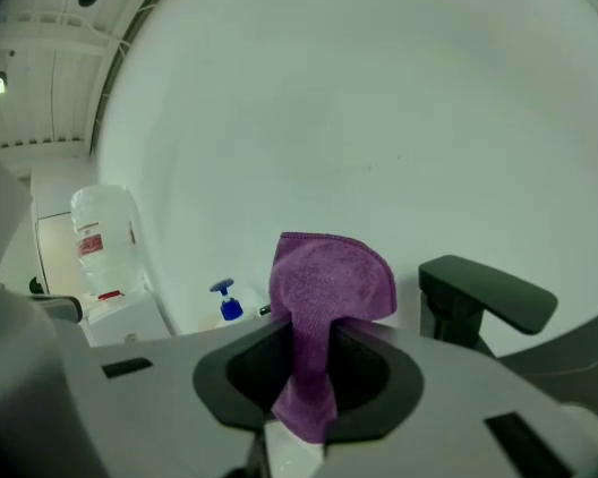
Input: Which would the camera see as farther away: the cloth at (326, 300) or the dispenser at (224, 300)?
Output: the dispenser
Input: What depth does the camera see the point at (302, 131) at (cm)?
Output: 18 centimetres
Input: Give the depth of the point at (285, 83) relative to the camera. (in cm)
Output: 17 centimetres
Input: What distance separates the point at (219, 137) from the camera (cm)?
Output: 24 centimetres
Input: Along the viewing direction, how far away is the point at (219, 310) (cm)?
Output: 36 centimetres
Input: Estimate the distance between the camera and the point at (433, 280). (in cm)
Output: 11 centimetres
